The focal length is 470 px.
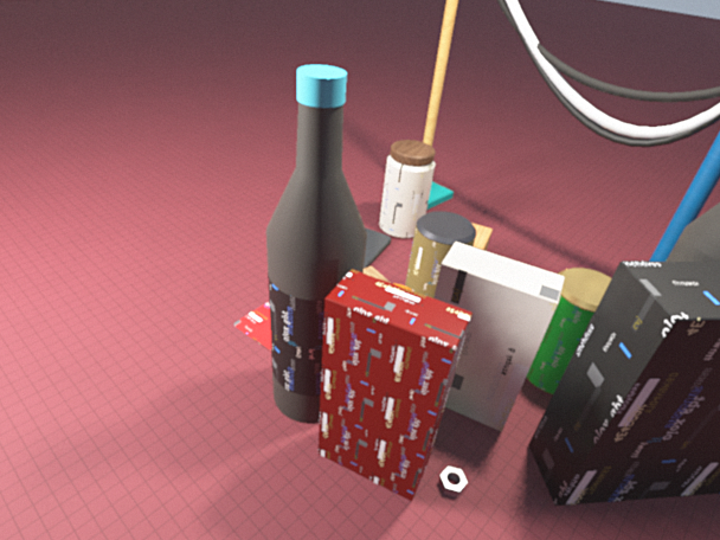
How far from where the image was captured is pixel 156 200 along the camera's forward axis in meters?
0.741

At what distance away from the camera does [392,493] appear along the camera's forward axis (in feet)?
1.279

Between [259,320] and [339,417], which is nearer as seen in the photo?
[339,417]

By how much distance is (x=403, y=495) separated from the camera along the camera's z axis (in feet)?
1.265

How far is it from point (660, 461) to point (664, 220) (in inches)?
23.63

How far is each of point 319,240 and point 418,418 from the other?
14.1cm

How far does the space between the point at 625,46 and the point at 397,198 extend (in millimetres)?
2230

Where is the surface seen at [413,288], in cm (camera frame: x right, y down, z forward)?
(6.1, 2.1, 53.8)

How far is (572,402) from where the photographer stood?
36.7 cm

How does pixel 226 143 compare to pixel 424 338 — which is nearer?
pixel 424 338

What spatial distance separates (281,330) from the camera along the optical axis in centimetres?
37.9

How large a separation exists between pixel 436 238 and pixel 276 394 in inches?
8.74

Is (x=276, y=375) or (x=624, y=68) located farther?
(x=624, y=68)

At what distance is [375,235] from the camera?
2.284 ft

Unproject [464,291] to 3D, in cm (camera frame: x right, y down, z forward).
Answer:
(8.5, 1.8, 38.4)

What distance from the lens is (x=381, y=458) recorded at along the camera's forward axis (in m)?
0.372

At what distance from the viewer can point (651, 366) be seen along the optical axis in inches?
11.46
